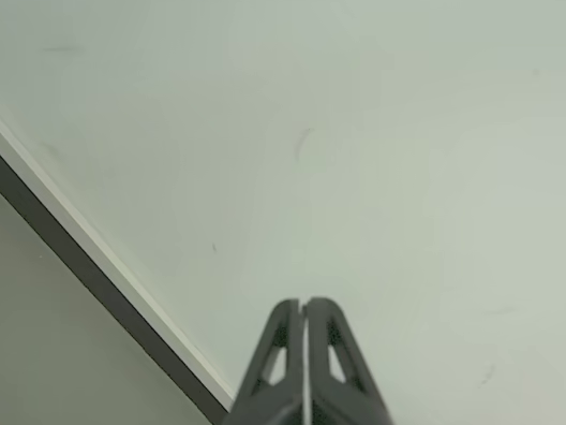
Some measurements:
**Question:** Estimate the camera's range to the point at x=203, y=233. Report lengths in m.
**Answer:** Close to 0.671 metres.

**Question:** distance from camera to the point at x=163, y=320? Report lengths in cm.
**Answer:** It's roughly 73.8 centimetres from the lens.

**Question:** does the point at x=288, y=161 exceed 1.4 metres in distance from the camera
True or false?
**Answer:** False

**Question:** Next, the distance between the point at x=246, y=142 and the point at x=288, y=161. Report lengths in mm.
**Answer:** Roughly 53 millimetres in a straight line.

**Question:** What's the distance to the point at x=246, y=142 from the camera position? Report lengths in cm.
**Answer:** 60.7 centimetres.

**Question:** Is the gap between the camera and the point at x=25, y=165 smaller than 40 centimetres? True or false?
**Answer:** False

